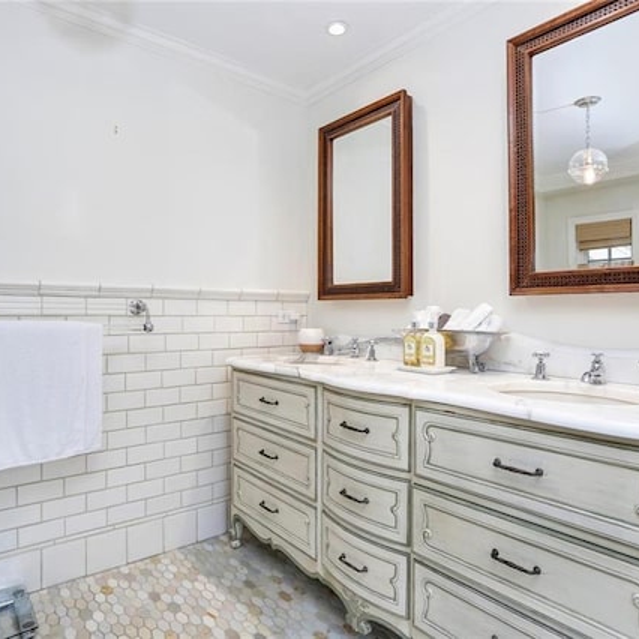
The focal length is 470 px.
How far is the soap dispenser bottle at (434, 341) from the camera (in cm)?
178.3
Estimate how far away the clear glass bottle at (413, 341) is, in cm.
186.0
